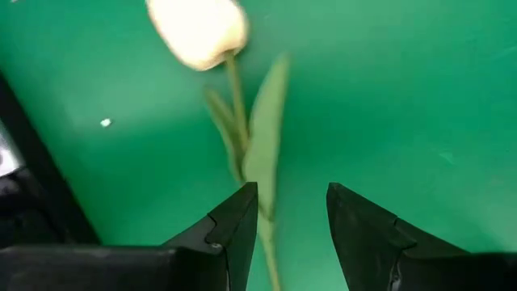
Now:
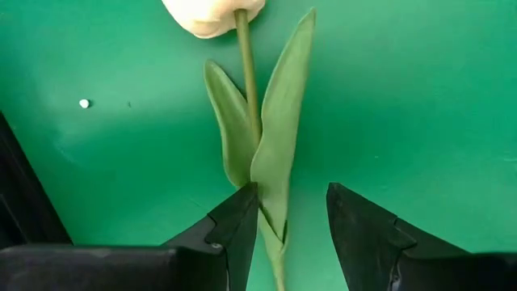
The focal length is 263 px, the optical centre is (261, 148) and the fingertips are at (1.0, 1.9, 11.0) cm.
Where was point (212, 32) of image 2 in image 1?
[208, 66]
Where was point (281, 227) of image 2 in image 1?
[269, 208]
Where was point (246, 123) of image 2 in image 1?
[239, 131]
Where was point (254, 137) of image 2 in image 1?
[245, 141]
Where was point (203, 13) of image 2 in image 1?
[200, 53]
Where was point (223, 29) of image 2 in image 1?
[216, 63]
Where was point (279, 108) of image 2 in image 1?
[261, 124]
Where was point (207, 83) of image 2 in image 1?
[205, 103]
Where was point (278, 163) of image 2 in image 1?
[265, 163]
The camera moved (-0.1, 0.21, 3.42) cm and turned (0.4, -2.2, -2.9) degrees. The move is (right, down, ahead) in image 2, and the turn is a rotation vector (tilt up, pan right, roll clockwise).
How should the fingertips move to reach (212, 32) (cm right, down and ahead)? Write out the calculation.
Same point in image 1: (208, 66)
Lens distortion: small
Without the rotation = (208, 66) rotated by (-0.4, 2.2, 2.9) degrees = (223, 66)
Shift in y = 66 - 32 = 34 px
Pixels from centre = 66 - 148 = -82 px
Depth = (focal length · move down - pixels from centre · move ahead) / shift = (263 · 0.21 - (-82) · 3.42) / 34 = (55.23 - (-280.44)) / 34 = 335.67 / 34 = 9.9 cm
Right of the camera = (x - centre x) · depth / focal length = (212 - 261) · 9.9 / 263 = -1.8 cm
Down from the camera = (y - centre y) · depth / focal length = (32 - 148) · 9.9 / 263 = -4.4 cm
Offset = (right, down, depth) - fingertips = (-1.8, -4.4, 9.9) - (1.0, 1.9, 11.0) = (-2.8, -6.3, -1.1) cm
Between the fingers? no
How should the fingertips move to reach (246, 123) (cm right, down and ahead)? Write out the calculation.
Same point in image 1: (239, 131)
Lens distortion: small
Without the rotation = (239, 131) rotated by (-0.4, 2.2, 2.9) degrees = (250, 132)
Shift in y = 132 - 123 = 9 px, too small to triangulate
Estimated depth ≈ 12.1 cm
Right of the camera = (x - centre x) · depth / focal length = (246 - 261) · 12.1 / 263 = -0.7 cm
Down from the camera = (y - centre y) · depth / focal length = (123 - 148) · 12.1 / 263 = -1.2 cm
Offset = (right, down, depth) - fingertips = (-0.7, -1.2, 12.1) - (1.0, 1.9, 11.0) = (-1.7, -3.1, 1.1) cm
Between the fingers? no
